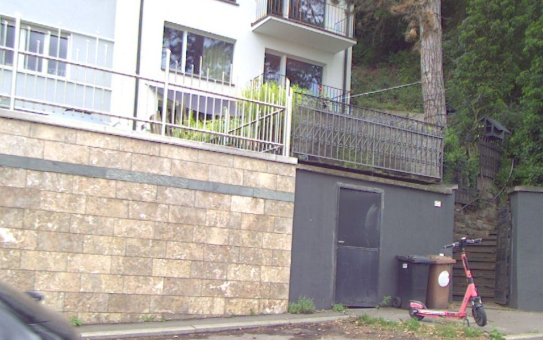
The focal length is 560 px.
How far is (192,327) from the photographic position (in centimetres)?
731

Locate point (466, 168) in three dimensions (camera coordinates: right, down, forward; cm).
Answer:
(485, -1, 1467)

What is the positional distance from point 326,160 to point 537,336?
13.4 ft

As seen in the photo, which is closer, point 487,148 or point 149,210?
point 149,210

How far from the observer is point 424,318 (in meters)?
8.55

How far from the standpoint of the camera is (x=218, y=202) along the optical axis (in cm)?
850

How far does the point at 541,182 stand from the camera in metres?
13.0

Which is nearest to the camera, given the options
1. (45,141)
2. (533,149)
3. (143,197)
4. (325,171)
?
(45,141)

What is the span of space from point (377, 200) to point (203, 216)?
3.41m

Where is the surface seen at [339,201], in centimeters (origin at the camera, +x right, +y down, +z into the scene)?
(116, 54, 990)

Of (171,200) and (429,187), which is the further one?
(429,187)

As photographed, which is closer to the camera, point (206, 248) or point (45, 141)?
point (45, 141)

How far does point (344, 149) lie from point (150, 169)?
12.4 ft

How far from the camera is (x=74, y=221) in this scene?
7.36 m

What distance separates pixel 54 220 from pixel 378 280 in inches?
226

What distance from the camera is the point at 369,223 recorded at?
33.2 ft

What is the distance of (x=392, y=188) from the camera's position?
10.5 meters

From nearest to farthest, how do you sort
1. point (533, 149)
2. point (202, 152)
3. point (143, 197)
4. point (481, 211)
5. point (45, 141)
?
1. point (45, 141)
2. point (143, 197)
3. point (202, 152)
4. point (533, 149)
5. point (481, 211)

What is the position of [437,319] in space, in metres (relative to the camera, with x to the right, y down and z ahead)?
(2.45, 2.14, 8.43)

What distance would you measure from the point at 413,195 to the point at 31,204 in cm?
686

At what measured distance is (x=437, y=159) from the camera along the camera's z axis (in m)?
11.4

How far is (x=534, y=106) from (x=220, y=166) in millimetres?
7876

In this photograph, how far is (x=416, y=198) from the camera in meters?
10.7
